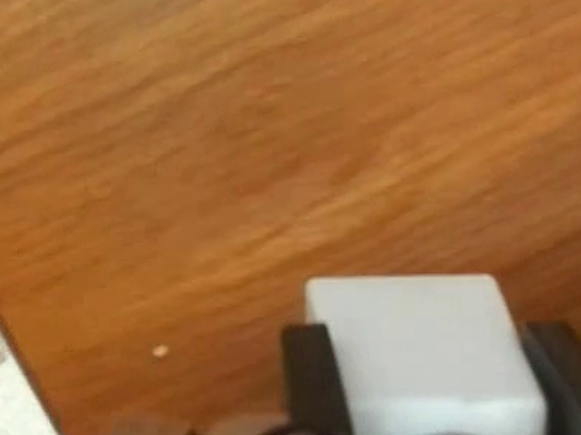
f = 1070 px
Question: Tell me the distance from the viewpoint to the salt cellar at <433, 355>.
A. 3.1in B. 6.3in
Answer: B. 6.3in

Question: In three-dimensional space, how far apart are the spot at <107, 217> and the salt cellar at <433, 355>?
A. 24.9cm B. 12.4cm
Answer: B. 12.4cm

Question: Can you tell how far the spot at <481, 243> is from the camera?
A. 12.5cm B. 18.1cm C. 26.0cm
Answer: C. 26.0cm

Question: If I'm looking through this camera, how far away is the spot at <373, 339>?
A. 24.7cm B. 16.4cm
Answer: B. 16.4cm

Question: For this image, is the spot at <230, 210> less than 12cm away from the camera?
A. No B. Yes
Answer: A. No

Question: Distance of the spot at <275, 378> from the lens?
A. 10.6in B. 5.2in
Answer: A. 10.6in

